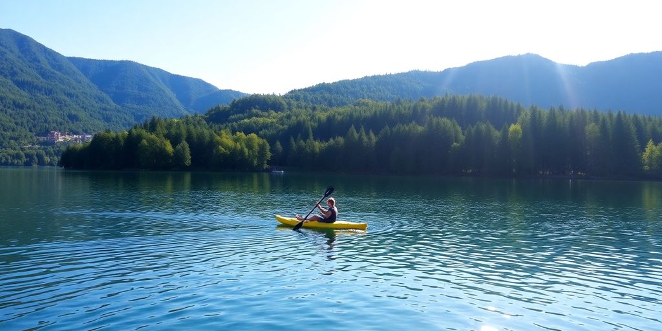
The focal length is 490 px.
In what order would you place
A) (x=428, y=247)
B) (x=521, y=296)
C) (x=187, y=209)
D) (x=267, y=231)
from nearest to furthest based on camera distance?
1. (x=521, y=296)
2. (x=428, y=247)
3. (x=267, y=231)
4. (x=187, y=209)

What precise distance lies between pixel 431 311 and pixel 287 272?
7030 mm

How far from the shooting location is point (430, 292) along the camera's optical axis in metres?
17.6

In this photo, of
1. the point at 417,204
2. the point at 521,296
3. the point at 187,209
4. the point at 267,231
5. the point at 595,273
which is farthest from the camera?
the point at 417,204

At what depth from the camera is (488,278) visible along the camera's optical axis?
1977cm

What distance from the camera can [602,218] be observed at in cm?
4075

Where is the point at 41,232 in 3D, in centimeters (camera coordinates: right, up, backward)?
(-1730, -399, -2939)

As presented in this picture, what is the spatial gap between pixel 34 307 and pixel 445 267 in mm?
15674

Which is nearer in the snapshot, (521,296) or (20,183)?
(521,296)

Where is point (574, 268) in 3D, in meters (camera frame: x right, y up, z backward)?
(10.89, -4.61, -22.05)

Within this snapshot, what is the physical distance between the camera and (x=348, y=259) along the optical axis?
928 inches

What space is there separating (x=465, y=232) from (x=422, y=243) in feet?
18.9

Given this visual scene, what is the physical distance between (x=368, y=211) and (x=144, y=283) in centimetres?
2870

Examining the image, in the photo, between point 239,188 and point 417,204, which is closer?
point 417,204

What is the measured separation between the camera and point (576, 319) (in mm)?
14930

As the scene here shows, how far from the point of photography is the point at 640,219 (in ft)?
132

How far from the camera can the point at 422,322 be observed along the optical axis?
14.4 metres

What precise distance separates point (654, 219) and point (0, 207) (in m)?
55.0

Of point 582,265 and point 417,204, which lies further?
point 417,204

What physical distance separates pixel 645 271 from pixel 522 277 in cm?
620

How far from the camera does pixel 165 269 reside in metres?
20.4

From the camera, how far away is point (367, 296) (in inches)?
666

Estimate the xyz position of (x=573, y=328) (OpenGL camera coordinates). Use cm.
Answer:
(694, -466, -1412)
